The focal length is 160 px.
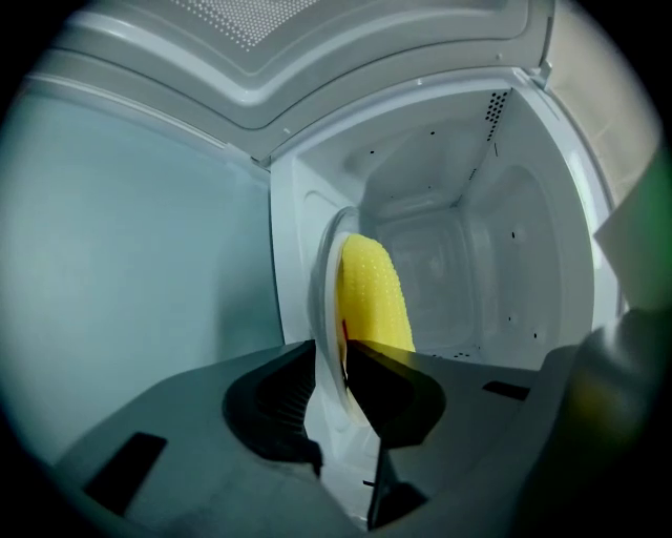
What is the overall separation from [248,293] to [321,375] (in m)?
0.085

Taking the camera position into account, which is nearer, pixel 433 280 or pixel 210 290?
pixel 210 290

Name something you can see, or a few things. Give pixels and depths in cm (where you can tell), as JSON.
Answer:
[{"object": "white plate", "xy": [327, 274]}, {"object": "yellow corn", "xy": [373, 294], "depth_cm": 10.6}]

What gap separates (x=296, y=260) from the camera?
106 millimetres

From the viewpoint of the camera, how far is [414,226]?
0.275 m

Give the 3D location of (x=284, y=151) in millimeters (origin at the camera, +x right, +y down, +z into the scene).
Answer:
(-40, -90, 107)

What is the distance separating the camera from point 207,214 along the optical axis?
89 millimetres

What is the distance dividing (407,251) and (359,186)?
162 millimetres

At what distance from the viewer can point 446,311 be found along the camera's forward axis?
0.824ft

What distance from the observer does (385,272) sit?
0.357 ft

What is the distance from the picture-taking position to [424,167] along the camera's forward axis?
0.512 ft

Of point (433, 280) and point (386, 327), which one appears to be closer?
point (386, 327)

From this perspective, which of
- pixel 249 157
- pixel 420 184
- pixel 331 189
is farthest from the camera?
pixel 420 184

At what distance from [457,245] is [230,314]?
1.092 ft

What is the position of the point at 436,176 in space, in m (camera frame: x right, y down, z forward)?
(0.132, -0.117, 0.170)

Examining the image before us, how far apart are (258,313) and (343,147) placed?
149 millimetres

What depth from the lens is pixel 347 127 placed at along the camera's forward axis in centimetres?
8.9

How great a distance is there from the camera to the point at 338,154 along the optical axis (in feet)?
0.388
